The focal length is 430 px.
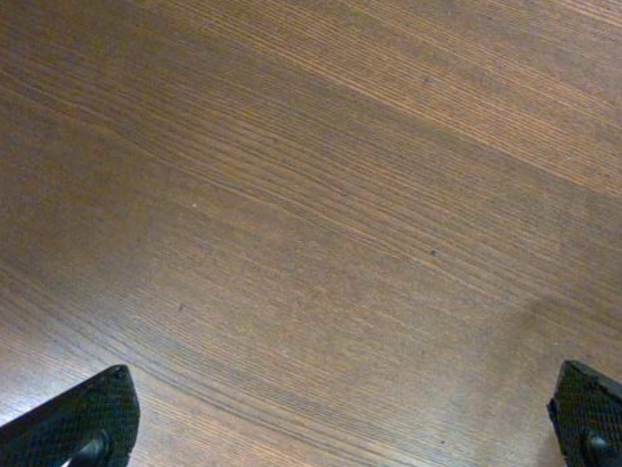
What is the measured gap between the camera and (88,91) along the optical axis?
358mm

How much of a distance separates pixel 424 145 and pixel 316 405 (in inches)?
8.61

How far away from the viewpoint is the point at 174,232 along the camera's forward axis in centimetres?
35.1

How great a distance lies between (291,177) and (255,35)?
0.12m

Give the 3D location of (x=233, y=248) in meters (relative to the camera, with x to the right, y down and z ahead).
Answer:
(-0.060, 0.011, 0.345)

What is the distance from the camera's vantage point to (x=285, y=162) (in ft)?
1.11

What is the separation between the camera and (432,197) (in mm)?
326

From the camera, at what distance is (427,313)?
1.074 ft

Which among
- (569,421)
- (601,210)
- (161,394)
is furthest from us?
(161,394)

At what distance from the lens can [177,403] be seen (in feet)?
1.16

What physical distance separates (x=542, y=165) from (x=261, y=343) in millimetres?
259

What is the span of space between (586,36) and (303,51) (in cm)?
21.8

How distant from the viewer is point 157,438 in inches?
13.98

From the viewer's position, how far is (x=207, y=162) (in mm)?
347

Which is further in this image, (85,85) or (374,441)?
(85,85)

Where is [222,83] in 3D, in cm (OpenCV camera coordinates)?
(-6.9, -11.8, 34.5)

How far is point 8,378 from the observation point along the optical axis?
37.0 cm

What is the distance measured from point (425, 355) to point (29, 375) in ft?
1.05

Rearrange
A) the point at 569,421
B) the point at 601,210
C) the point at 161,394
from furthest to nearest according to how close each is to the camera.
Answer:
the point at 161,394 > the point at 601,210 > the point at 569,421

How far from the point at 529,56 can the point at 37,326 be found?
0.44 m

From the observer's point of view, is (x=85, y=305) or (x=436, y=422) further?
(x=85, y=305)

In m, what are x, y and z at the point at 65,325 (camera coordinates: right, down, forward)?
(-0.196, 0.074, 0.363)

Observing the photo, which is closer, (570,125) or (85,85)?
(570,125)
